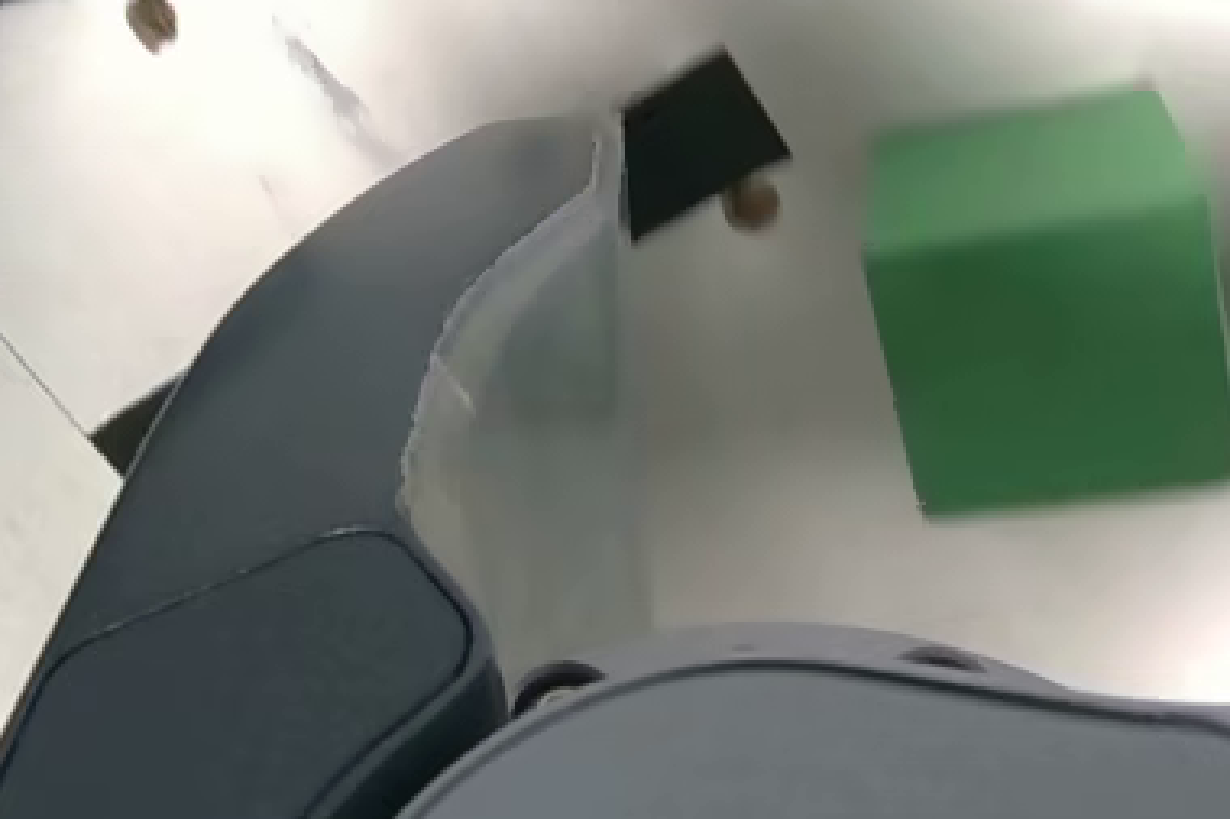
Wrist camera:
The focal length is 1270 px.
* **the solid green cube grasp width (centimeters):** 3.8
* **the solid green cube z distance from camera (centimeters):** 14.7
